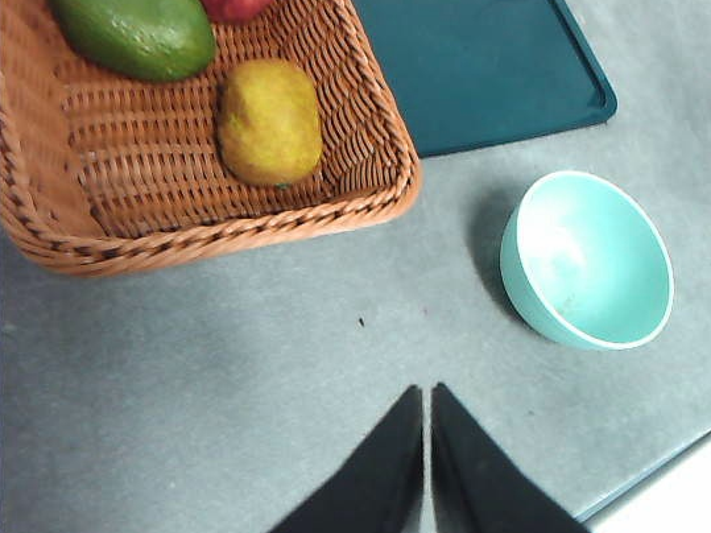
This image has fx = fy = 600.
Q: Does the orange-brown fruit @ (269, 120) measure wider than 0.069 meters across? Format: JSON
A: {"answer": false}
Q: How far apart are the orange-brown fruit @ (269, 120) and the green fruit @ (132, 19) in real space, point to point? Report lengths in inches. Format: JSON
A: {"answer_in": 3.2}
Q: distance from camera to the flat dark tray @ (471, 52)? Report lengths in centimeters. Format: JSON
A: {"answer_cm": 47.8}
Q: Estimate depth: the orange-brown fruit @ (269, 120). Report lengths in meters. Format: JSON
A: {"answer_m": 0.313}
